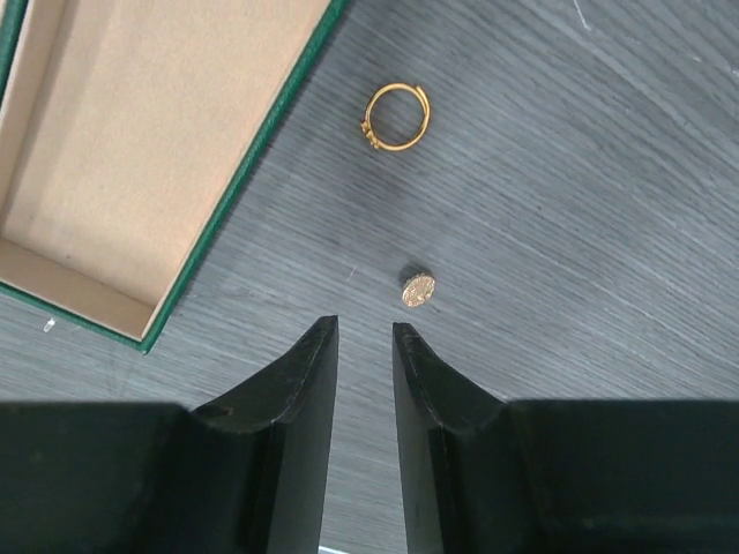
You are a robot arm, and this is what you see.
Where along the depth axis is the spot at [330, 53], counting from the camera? 5.5 inches.
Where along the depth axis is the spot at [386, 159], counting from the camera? 6.2 inches.
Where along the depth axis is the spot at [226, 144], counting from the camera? 5.8 inches.
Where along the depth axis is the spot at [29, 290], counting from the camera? 5.9 inches.
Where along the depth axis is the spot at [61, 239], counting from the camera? 6.3 inches.
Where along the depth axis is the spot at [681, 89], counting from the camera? 5.9 inches.
